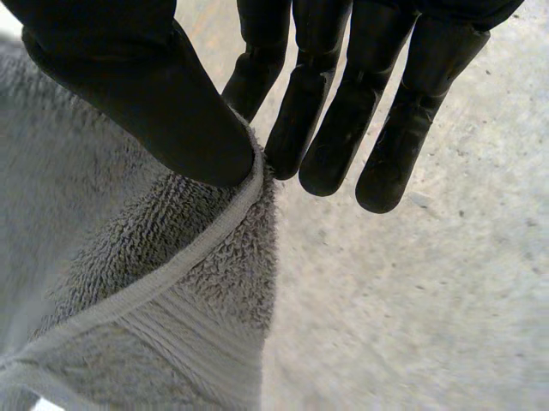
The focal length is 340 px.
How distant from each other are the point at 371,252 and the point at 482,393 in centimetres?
28.4

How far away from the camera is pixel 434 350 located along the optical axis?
22.73 inches

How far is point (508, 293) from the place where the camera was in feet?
1.827

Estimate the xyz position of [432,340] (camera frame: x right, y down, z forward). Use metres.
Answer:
(0.279, 0.239, 0.580)

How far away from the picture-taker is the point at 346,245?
0.643 metres

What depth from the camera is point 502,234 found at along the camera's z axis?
1.867ft

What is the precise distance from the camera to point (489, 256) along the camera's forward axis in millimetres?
571

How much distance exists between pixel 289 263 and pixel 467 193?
13.69 inches

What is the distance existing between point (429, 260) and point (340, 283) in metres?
0.164

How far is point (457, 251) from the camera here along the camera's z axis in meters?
0.586

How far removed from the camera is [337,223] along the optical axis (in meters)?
0.653

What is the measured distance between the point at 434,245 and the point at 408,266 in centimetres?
5.9

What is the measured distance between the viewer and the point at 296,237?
672 mm

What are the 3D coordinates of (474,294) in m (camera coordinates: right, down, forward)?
(0.346, 0.156, 0.571)

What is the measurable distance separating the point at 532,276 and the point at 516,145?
8.73 inches

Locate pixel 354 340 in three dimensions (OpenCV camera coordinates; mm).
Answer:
(152, 252, 615)

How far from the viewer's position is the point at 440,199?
60.4 cm

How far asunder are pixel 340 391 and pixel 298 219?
0.325 meters
